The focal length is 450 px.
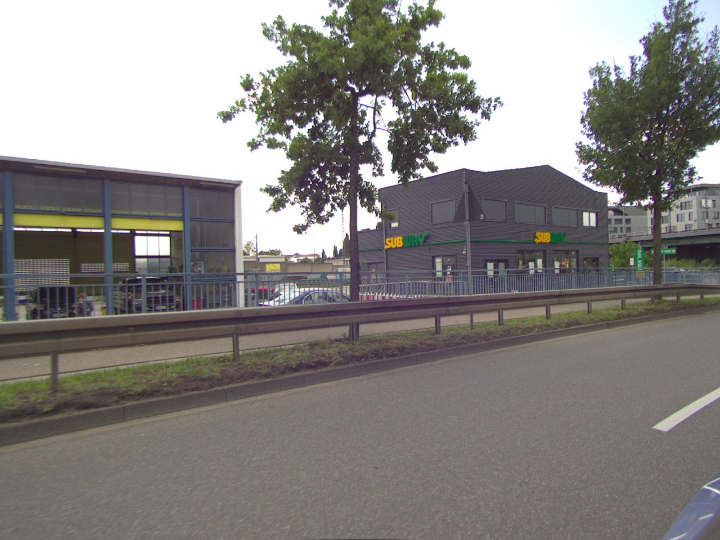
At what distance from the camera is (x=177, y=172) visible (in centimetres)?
1912

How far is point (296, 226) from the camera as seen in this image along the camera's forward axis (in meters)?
7.94

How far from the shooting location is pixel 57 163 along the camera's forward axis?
1610 centimetres

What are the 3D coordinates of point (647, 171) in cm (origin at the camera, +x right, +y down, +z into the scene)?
(842, -278, 1309)

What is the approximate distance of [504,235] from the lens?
2724cm

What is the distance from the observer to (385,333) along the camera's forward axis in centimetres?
848

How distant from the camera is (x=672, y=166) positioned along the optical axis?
508 inches

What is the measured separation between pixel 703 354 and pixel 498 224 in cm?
2008

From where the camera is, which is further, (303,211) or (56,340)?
(303,211)

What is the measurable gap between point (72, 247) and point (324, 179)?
23694 millimetres

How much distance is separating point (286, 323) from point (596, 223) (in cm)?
3488

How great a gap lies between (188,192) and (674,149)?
17996 millimetres

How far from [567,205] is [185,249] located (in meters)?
25.8

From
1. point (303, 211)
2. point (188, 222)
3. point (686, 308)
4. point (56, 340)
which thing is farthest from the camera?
point (188, 222)

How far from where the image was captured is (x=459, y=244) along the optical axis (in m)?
25.5

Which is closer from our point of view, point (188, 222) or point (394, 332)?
point (394, 332)

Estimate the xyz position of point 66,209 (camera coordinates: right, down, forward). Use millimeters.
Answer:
(-11253, -2251, 17061)

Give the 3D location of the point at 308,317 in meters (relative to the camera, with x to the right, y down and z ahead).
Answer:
(-0.71, 0.62, 6.18)

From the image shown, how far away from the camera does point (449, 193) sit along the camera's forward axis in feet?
85.1

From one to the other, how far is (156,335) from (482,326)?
6.16m

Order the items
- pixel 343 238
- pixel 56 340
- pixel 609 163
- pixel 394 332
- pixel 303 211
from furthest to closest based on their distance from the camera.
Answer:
pixel 343 238 → pixel 609 163 → pixel 394 332 → pixel 303 211 → pixel 56 340

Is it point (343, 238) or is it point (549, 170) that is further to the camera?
point (343, 238)

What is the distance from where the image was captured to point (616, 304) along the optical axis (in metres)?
14.2
